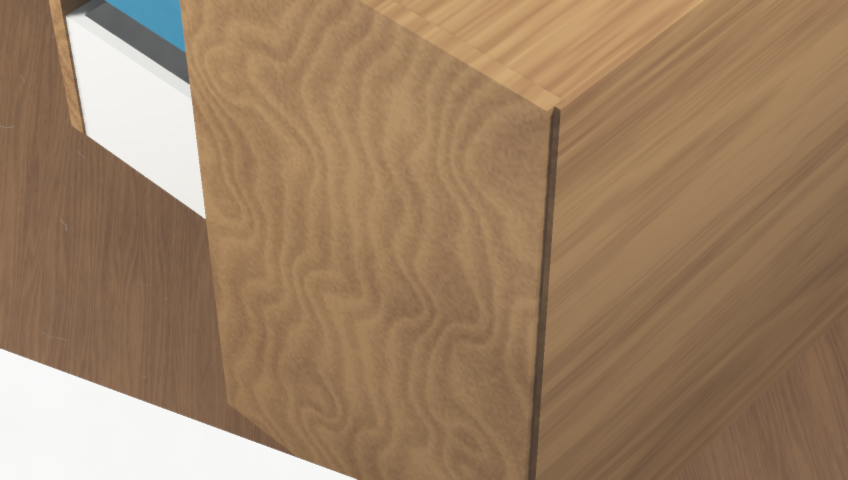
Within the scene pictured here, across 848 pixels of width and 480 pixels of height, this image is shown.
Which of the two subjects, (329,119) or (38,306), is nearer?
(329,119)

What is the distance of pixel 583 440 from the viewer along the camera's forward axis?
104.1cm

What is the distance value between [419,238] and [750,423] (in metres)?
0.36

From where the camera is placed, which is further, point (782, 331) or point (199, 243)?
point (199, 243)

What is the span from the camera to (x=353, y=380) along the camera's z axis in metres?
1.09

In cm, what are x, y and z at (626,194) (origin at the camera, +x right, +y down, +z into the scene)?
(10.0, -2.2, 92.1)

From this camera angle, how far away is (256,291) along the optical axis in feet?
3.66

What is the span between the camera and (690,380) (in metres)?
1.12

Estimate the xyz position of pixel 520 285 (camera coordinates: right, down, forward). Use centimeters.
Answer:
(4.7, 2.2, 91.3)

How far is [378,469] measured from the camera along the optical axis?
113.2 cm

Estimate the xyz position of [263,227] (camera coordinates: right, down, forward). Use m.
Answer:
(-0.091, -0.007, 1.067)

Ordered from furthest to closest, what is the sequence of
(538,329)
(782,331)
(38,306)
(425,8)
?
(38,306) > (782,331) > (538,329) > (425,8)

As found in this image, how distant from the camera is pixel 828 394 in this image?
4.067ft

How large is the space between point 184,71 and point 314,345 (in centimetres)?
23.8

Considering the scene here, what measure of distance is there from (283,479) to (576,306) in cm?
17.1

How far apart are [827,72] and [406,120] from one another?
272 mm

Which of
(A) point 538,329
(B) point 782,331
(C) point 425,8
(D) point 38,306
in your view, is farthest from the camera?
(D) point 38,306

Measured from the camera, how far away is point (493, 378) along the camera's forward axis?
3.212 ft

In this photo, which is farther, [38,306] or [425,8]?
[38,306]

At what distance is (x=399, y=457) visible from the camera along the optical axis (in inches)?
43.45

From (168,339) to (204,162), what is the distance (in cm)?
23.4

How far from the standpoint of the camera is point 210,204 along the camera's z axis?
1097mm

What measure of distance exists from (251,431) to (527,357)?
0.33 meters
